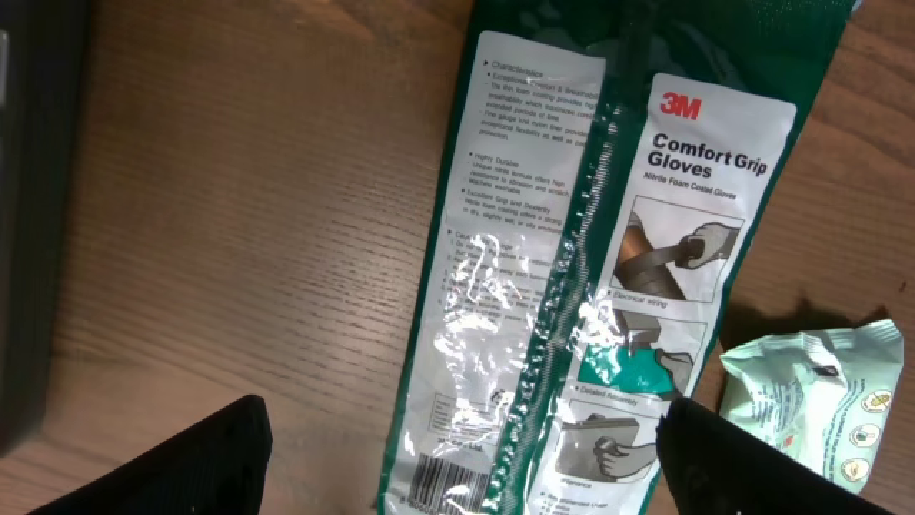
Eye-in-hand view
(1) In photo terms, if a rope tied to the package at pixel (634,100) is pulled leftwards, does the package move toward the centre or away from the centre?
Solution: toward the centre
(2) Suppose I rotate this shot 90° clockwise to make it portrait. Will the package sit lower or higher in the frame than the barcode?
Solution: lower
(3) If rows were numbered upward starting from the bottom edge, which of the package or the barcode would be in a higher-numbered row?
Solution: the package
